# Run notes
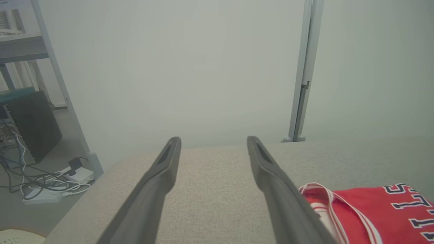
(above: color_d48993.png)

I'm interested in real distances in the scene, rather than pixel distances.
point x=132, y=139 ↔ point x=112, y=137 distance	0.09 m
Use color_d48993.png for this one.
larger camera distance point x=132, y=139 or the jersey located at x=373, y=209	Point x=132, y=139
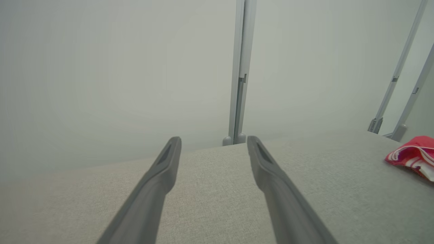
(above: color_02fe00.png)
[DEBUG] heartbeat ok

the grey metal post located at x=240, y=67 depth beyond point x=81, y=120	0.13 m
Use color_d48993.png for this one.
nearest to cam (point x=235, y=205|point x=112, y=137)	Point x=235, y=205
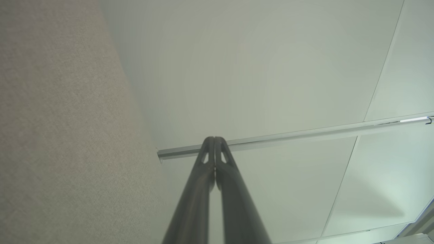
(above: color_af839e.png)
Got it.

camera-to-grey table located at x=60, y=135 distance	0.18 m
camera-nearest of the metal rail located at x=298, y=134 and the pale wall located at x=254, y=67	The pale wall
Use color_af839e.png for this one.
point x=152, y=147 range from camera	0.43 m
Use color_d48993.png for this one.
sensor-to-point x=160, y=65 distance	0.66 m
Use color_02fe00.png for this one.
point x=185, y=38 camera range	0.53 m
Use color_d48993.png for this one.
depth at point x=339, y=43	0.66 m
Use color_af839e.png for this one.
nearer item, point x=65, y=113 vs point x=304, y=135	Point x=65, y=113
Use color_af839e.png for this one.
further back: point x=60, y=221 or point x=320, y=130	Point x=320, y=130
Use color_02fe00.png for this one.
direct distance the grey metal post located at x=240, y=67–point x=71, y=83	0.56 m
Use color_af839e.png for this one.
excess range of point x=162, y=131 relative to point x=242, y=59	0.12 m
